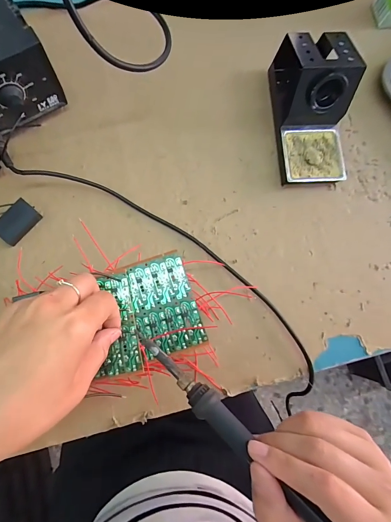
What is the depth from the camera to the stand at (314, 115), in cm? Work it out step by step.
Edges: (325, 32), (325, 183)
Physical size across the view ≈ 17.5 cm
Size in pixels = 183 − 32 = 151 px
Focal length ≈ 290 px
Distance = focal length × physical size / size in pixels = 290 × 17.5 / 151 = 33.6 cm
